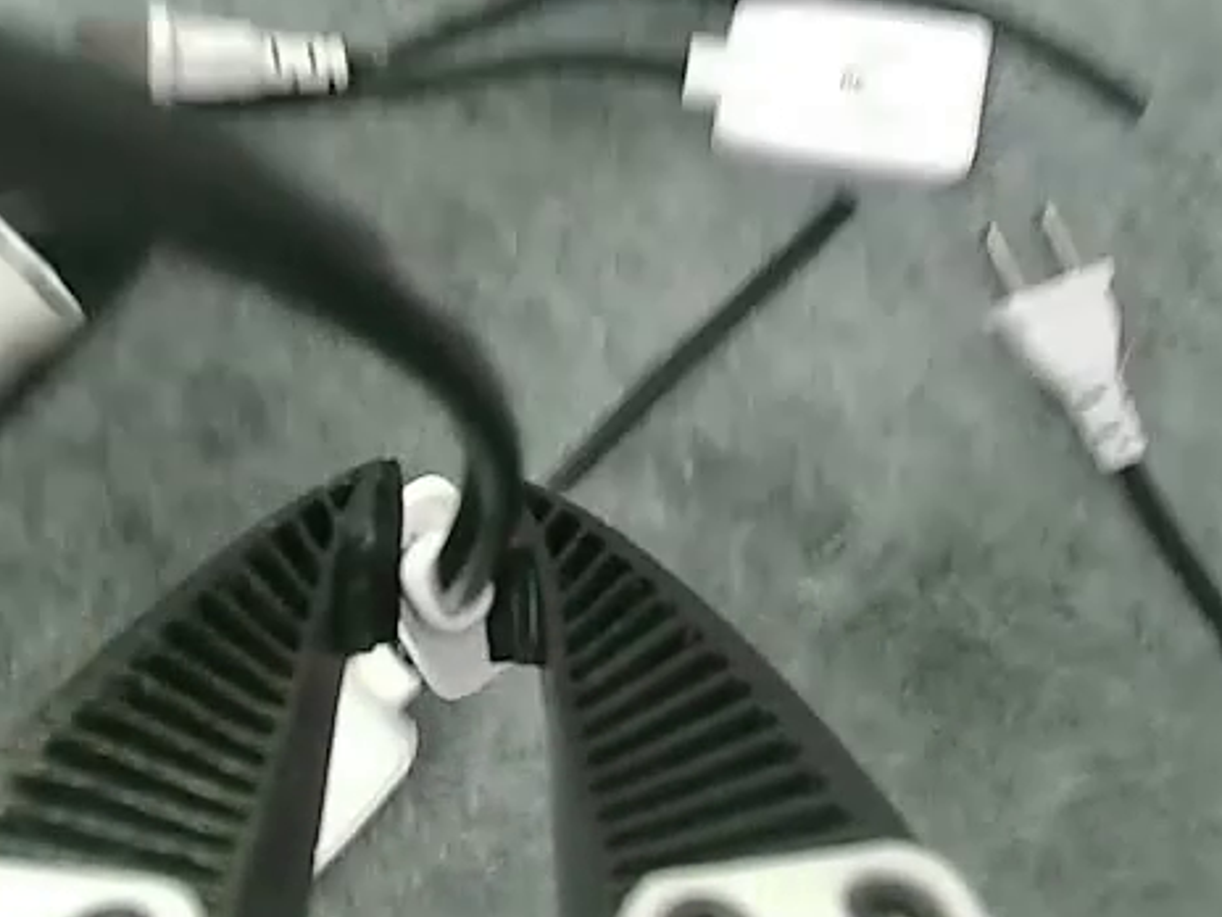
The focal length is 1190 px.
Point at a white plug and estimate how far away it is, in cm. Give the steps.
Location: (838, 85)
Endpoints: (689, 65), (984, 105)
Size in the image = √((984 − 689)² + (105 − 65)²) = 298 px
Physical size ≈ 5.7 cm
Distance = focal length × physical size / size in the image = 1190 × 5.7 / 298 = 22.8 cm
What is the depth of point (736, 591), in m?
0.243
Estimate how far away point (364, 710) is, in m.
0.219
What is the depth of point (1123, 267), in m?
0.263
